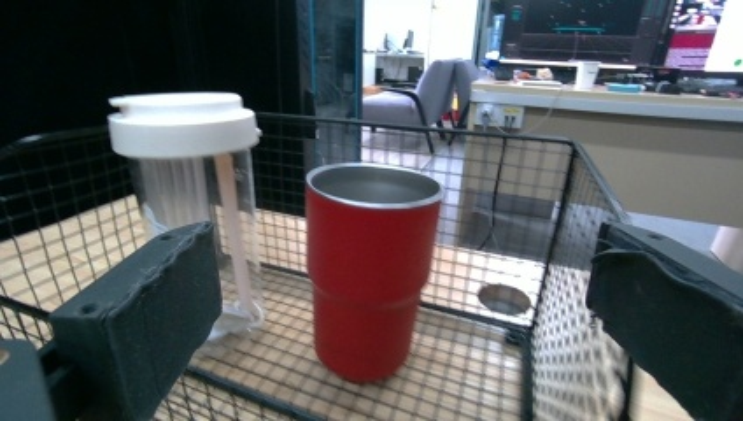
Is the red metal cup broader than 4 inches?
no

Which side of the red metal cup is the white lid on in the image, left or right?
left

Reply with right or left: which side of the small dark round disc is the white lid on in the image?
left

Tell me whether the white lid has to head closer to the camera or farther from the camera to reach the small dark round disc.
farther

